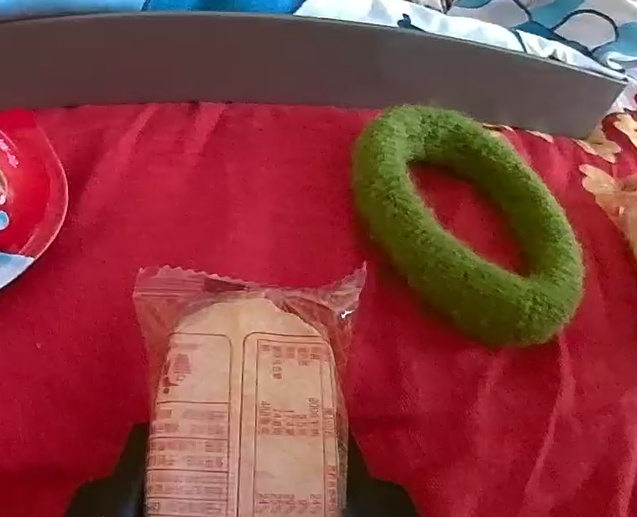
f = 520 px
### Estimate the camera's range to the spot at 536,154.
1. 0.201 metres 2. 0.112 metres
1

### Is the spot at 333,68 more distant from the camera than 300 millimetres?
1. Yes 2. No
2

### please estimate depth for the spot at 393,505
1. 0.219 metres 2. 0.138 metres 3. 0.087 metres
3

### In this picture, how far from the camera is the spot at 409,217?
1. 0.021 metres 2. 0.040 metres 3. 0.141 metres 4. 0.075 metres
3

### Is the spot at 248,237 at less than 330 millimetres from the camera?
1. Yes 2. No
1

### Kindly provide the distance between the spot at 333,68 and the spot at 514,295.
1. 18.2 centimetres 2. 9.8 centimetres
2

